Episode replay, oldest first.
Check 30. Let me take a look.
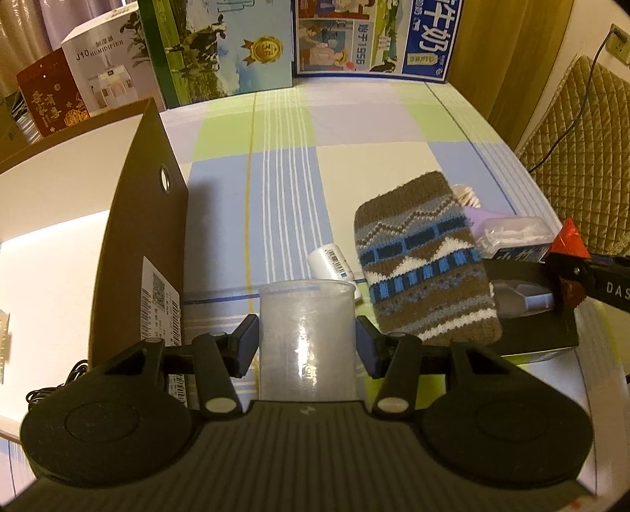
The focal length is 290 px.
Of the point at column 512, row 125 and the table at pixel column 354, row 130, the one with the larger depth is the point at column 512, row 125.
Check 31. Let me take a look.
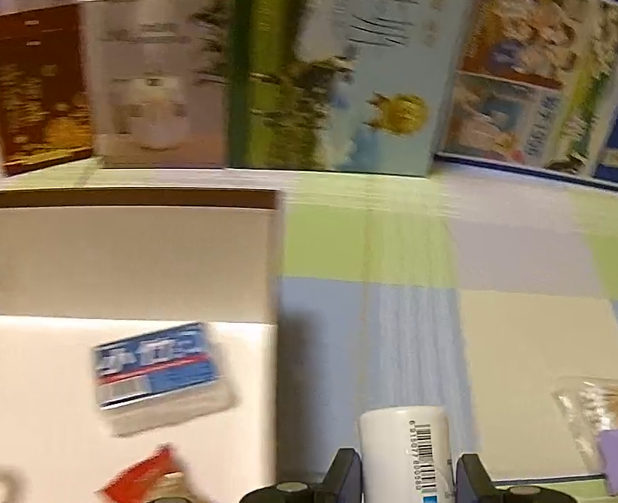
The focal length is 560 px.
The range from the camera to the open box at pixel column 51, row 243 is 34.7 cm.
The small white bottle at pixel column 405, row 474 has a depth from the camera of 13.5 cm.
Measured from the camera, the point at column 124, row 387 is 32.3 cm away.
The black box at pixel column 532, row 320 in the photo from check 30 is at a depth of 16.8 cm.
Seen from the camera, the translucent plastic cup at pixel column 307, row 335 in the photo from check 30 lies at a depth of 12.8 cm.
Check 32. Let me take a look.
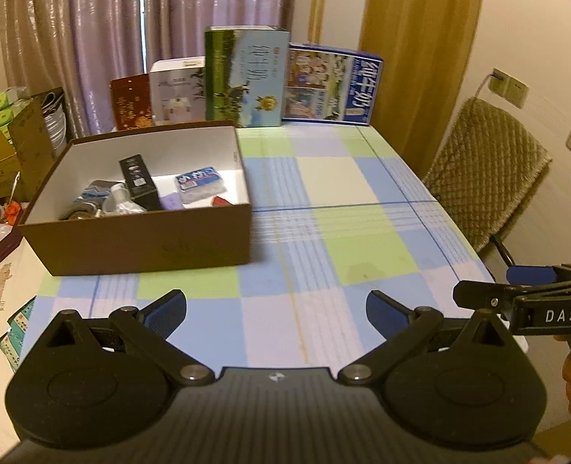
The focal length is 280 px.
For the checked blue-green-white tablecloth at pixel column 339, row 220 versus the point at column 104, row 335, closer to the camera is the point at column 104, row 335.
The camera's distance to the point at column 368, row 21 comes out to 63.3 cm.
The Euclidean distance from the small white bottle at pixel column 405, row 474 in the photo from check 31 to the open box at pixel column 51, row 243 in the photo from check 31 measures 29.8 cm.
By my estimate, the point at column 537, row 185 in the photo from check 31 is 57.5 cm from the camera.
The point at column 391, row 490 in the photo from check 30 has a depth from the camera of 3.5 cm.
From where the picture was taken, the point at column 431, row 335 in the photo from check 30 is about 16.8 cm away.
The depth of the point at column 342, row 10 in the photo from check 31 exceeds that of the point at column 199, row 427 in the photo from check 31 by 10.6 cm.
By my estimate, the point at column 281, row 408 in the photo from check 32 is 4.9 cm from the camera.
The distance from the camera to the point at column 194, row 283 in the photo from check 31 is 37.4 cm.
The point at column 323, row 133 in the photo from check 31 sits 52.9 cm from the camera.
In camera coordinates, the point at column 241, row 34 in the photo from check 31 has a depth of 46.0 cm.
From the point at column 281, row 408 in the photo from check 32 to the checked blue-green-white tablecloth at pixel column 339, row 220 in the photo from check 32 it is 46.2 cm.
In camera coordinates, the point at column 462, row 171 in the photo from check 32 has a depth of 87.7 cm.
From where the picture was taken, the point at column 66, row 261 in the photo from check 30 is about 23.9 cm away.
